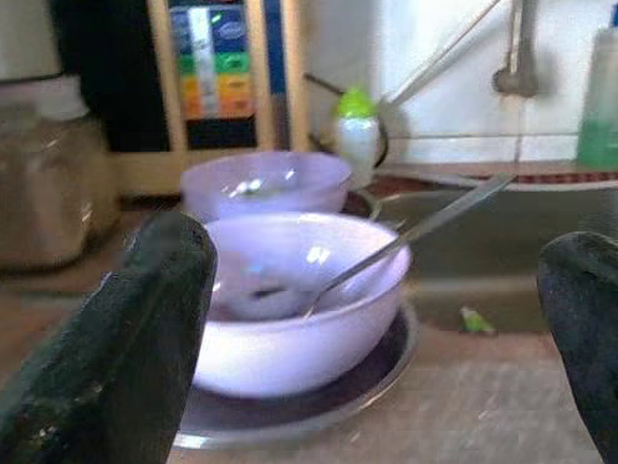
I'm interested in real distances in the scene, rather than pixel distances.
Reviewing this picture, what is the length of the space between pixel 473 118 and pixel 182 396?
0.654 meters

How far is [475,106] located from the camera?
0.656 meters

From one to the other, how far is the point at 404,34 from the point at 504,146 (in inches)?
8.07

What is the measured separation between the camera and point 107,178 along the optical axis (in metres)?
0.462

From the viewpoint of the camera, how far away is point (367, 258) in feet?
0.903

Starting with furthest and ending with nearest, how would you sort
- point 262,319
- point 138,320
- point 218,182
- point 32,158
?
point 218,182
point 32,158
point 262,319
point 138,320

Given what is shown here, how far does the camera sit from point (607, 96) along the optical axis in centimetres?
59.9

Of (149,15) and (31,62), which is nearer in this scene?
(31,62)

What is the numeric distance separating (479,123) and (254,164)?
13.59 inches

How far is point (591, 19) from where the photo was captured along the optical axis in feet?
2.019

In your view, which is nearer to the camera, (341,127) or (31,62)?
(31,62)

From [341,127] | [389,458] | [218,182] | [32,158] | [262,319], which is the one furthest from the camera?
[341,127]

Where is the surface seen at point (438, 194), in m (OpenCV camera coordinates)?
(0.159, -0.046, 0.605)

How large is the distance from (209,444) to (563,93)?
64.4 centimetres

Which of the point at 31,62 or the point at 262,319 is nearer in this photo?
the point at 262,319

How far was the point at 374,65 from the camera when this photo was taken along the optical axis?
0.641 meters

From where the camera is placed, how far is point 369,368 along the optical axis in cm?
24.9

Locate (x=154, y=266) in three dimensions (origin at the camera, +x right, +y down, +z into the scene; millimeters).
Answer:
(-24, 5, 80)

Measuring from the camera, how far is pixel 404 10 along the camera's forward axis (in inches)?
24.29

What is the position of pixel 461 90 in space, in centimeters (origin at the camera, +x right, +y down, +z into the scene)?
(20.3, -18.8, 64.9)

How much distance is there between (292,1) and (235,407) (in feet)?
1.240

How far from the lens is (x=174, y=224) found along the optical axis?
96mm

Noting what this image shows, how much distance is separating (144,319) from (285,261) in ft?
0.835
